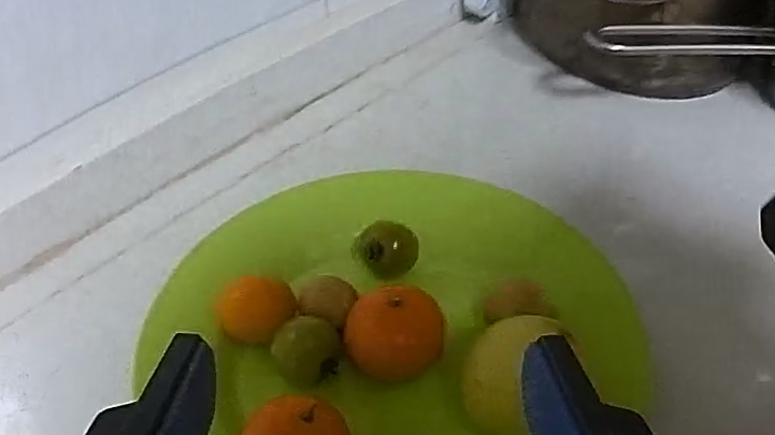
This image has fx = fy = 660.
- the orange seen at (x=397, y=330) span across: 41 mm
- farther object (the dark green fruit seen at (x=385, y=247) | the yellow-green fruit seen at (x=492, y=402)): the dark green fruit
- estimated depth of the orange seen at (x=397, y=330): 257 mm
